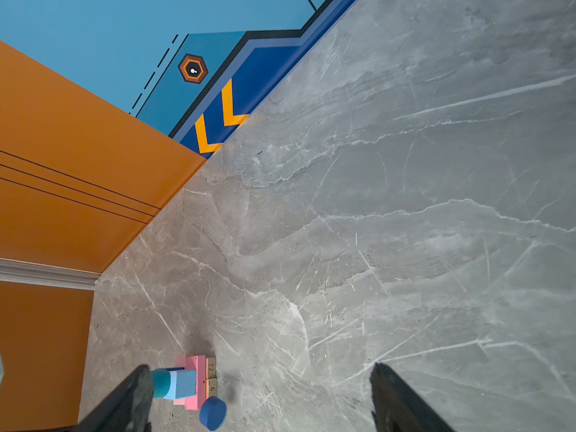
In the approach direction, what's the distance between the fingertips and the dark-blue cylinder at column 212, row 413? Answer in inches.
5.1 inches
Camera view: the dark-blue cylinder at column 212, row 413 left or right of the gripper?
left
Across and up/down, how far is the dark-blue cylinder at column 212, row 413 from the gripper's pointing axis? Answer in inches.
left 2.2 inches / down 9.5 inches
